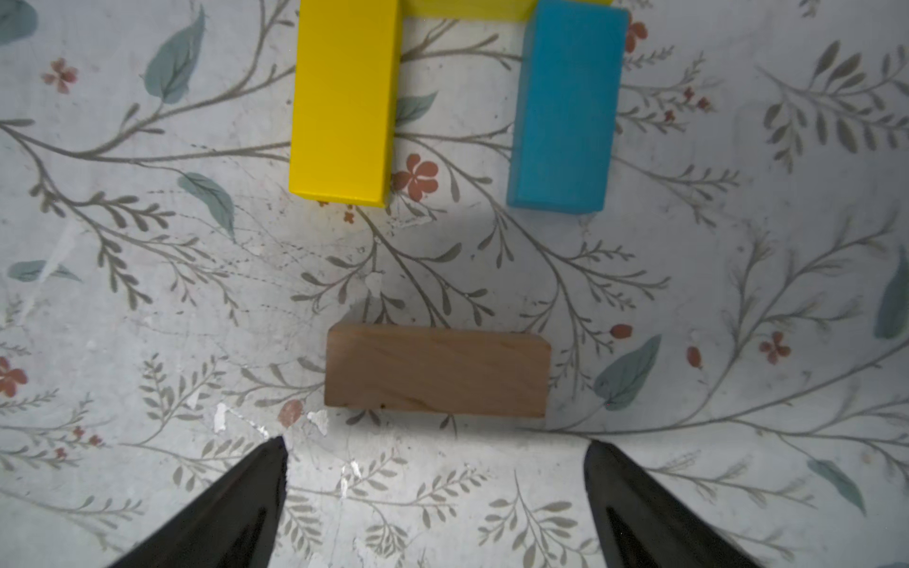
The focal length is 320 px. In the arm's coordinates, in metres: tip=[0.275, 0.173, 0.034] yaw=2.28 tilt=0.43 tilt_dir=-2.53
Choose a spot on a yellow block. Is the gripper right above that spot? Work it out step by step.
Yellow block: at (348, 46)
Spot straight below the gripper: (439, 417)
Error right in the picture: about -0.029 m
Error up in the picture: about 0.116 m
Picture right, in the arm's axes = (cos(yaw), sin(yaw)) = (cos(2.28), sin(2.28)) = (-0.651, 0.759)
Picture up, in the arm's axes = (-sin(yaw), cos(yaw)) = (-0.759, -0.651)
Move = error right * picture right + error up * picture up = -0.029 * (-0.651, 0.759) + 0.116 * (-0.759, -0.651) = (-0.069, -0.098) m
New position = tip + move = (0.275, 0.173) + (-0.069, -0.098) = (0.206, 0.075) m
Distance to move = sqrt((-0.069)^2 + (-0.098)^2) = 0.120 m
Lined up (within 0.02 m)? 0.120 >= 0.02, so no
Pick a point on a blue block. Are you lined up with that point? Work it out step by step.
Blue block: at (575, 32)
Spot straight below the gripper: (439, 417)
Error right in the picture: about 0.042 m
Error up in the picture: about 0.124 m
Picture right, in the arm's axes = (cos(yaw), sin(yaw)) = (cos(2.28), sin(2.28)) = (-0.651, 0.759)
Picture up, in the arm's axes = (-sin(yaw), cos(yaw)) = (-0.759, -0.651)
Move = error right * picture right + error up * picture up = 0.042 * (-0.651, 0.759) + 0.124 * (-0.759, -0.651) = (-0.121, -0.049) m
New position = tip + move = (0.275, 0.173) + (-0.121, -0.049) = (0.154, 0.124) m
Distance to move = sqrt((-0.121)^2 + (-0.049)^2) = 0.131 m
Lined up (within 0.02 m)? 0.131 >= 0.02, so no
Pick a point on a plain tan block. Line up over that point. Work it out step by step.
Plain tan block: at (396, 368)
Spot straight below the gripper: (439, 417)
Error right in the picture: about -0.015 m
Error up in the picture: about 0.022 m
Picture right, in the arm's axes = (cos(yaw), sin(yaw)) = (cos(2.28), sin(2.28)) = (-0.651, 0.759)
Picture up, in the arm's axes = (-sin(yaw), cos(yaw)) = (-0.759, -0.651)
Move = error right * picture right + error up * picture up = -0.015 * (-0.651, 0.759) + 0.022 * (-0.759, -0.651) = (-0.007, -0.026) m
New position = tip + move = (0.275, 0.173) + (-0.007, -0.026) = (0.268, 0.147) m
Distance to move = sqrt((-0.007)^2 + (-0.026)^2) = 0.027 m
Lined up already (within 0.02 m)? 0.027 >= 0.02, so no
